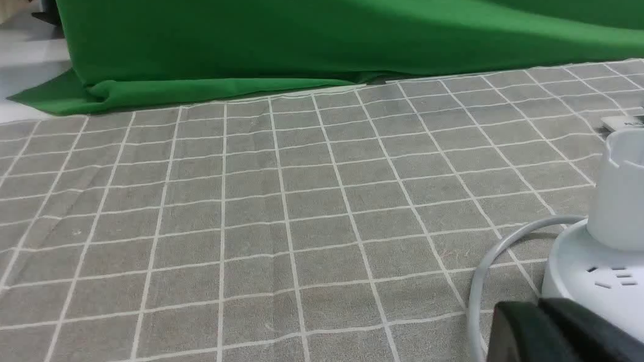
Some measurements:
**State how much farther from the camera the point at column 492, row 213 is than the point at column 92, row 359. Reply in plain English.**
Compared with the point at column 92, row 359, the point at column 492, row 213 is farther from the lens by 8.9 cm.

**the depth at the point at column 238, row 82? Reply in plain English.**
The z-distance from the camera to the point at column 238, row 82 is 62.6 cm.

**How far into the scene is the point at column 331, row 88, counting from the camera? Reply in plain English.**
The estimated depth of the point at column 331, row 88 from the camera is 63.2 cm.

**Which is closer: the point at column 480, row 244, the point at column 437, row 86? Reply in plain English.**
Weighing the point at column 480, row 244 against the point at column 437, row 86 for camera distance, the nearer is the point at column 480, row 244.

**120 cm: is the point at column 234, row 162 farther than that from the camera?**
no

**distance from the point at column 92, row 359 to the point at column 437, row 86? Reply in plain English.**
The segment joining the point at column 92, row 359 and the point at column 437, row 86 has a length of 44.1 cm.

